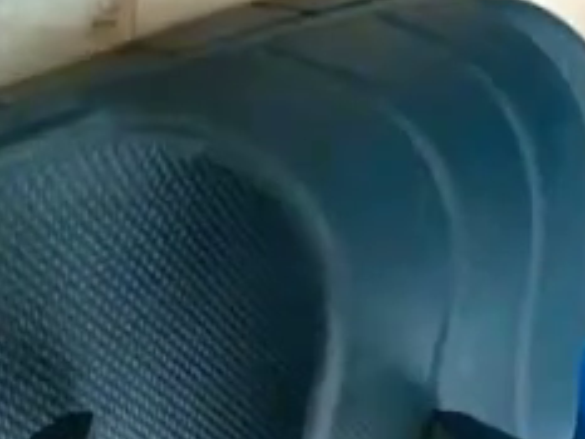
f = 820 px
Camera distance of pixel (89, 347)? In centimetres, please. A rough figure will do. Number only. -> 11
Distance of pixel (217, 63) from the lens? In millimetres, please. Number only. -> 111
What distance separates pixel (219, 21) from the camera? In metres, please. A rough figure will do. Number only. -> 0.13
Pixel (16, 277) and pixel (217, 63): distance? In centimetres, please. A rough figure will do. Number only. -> 4
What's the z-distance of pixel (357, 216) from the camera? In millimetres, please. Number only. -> 99
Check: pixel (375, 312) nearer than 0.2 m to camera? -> Yes.
